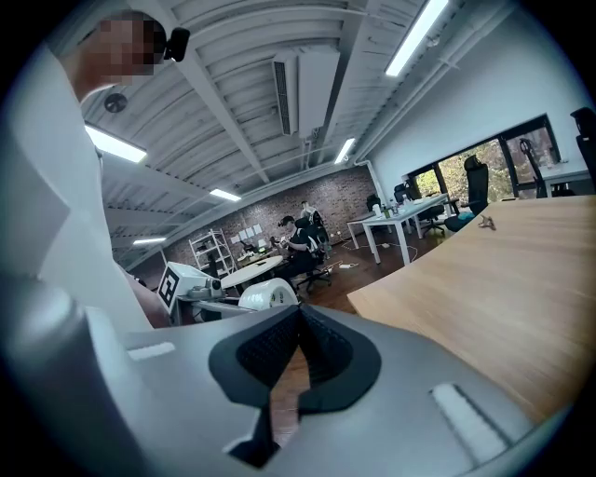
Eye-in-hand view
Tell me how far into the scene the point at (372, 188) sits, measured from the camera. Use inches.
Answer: 156.3 inches
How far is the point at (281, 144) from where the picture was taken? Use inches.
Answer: 103.4 inches
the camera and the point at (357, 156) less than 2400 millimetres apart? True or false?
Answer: false
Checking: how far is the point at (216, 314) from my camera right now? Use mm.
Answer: 159 millimetres
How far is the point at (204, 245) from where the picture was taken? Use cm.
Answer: 369.5 centimetres
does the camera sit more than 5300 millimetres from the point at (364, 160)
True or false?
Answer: false
